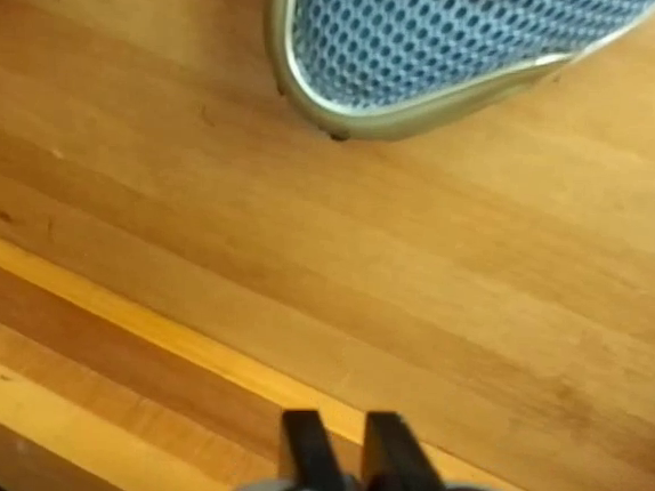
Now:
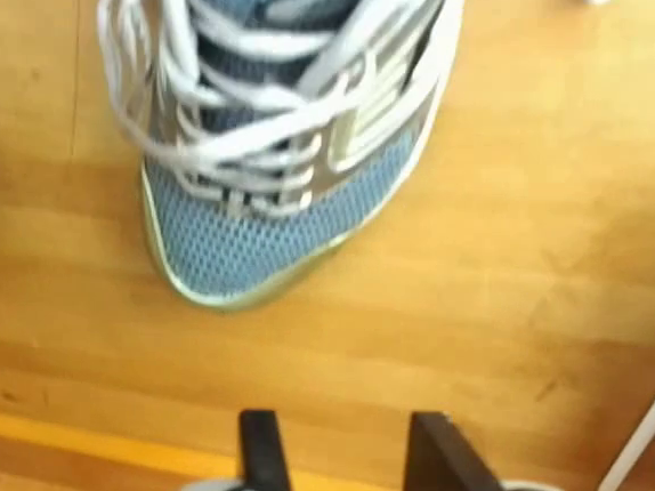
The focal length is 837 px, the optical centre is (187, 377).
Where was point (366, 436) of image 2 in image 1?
[439, 378]
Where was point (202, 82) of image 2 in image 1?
out of view
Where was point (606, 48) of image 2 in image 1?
out of view
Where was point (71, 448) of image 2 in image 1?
[63, 298]
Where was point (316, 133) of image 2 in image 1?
out of view
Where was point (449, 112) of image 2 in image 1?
out of view
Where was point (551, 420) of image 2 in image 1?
out of view
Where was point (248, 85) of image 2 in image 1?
out of view
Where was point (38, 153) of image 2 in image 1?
out of view
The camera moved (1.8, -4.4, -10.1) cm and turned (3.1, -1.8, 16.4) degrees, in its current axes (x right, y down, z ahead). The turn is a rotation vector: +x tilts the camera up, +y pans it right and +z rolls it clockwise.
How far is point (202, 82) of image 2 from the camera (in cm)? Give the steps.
Same point in image 1: out of view, so can't triangulate
Depth ≈ 23.6 cm
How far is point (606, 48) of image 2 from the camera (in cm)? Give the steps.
Same point in image 1: out of view, so can't triangulate
Depth ≈ 28.8 cm
